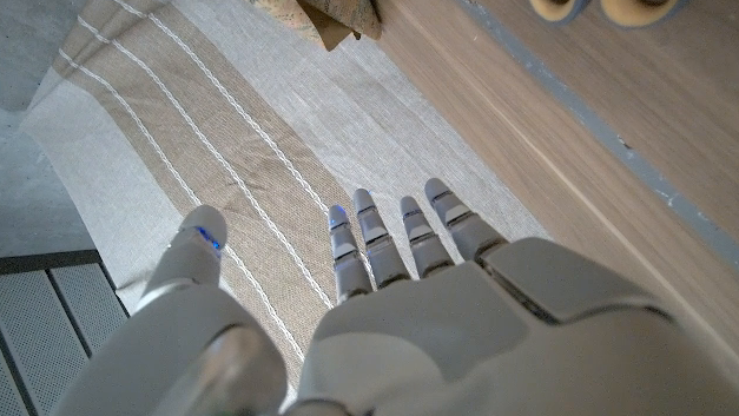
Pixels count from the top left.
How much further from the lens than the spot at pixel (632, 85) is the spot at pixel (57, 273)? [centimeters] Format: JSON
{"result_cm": 95.7}
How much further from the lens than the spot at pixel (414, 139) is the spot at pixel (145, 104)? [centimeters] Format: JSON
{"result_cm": 14.2}
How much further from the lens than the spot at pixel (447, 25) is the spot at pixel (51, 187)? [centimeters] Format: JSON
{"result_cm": 63.8}
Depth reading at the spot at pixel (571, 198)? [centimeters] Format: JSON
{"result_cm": 32.7}
